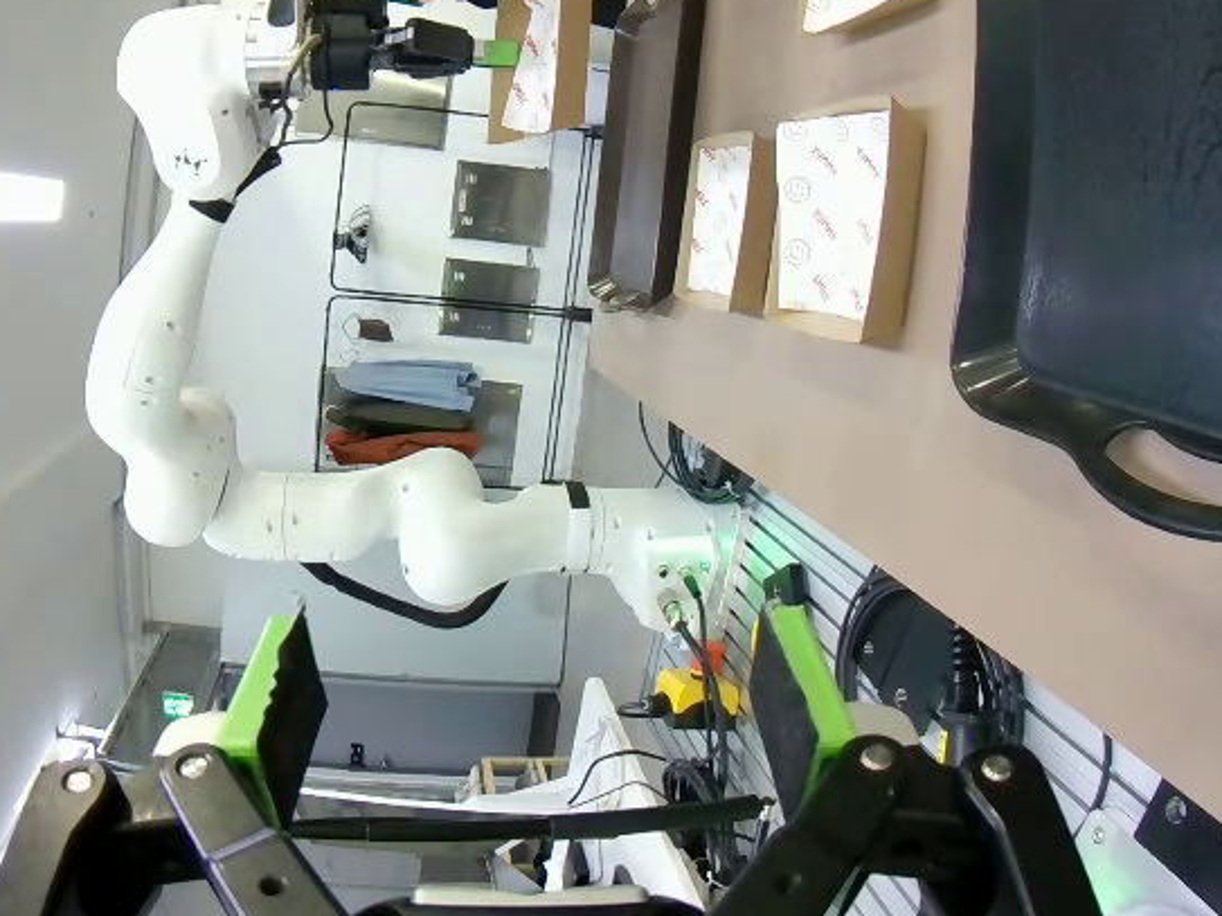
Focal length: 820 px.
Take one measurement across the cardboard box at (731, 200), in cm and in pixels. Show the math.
True span ≈ 14.8 cm
Edge pixels: (717, 308), (740, 134)
Apparent span = √((740 - 717)² + (308 - 134)²) = 176 px
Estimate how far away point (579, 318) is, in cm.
440.2
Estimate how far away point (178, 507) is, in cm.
83.5
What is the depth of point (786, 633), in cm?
11.9
